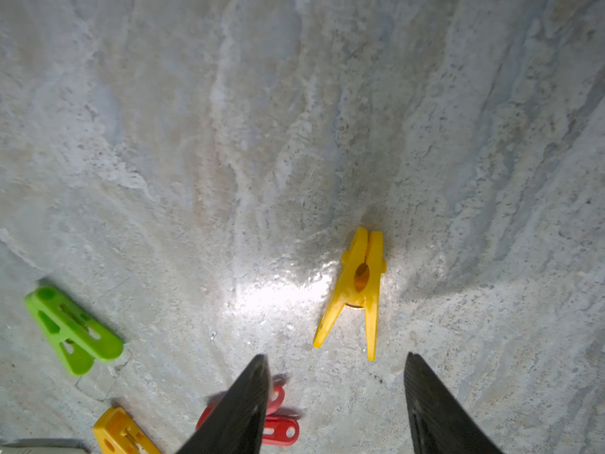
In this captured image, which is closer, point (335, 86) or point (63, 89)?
point (335, 86)

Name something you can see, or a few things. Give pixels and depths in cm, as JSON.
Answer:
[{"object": "yellow clothespin", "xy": [356, 290], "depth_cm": 9.7}]

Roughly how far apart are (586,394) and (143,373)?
238 millimetres

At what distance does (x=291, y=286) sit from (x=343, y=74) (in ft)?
0.276

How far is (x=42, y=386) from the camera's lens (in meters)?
0.182

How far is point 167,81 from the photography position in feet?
0.327

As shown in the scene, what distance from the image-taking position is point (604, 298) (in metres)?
0.094

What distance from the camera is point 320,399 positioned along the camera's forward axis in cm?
14.3

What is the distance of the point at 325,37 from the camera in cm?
8.4

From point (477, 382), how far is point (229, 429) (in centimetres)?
12.2

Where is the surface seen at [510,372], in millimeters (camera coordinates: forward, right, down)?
(115, 103, 67)

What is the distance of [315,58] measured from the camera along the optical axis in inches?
3.41

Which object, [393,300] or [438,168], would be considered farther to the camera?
[393,300]

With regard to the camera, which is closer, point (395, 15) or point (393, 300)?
point (395, 15)

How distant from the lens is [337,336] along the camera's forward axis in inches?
4.96

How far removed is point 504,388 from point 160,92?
199 mm

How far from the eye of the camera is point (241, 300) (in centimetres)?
12.9

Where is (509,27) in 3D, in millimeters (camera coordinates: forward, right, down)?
(72, 65, -59)
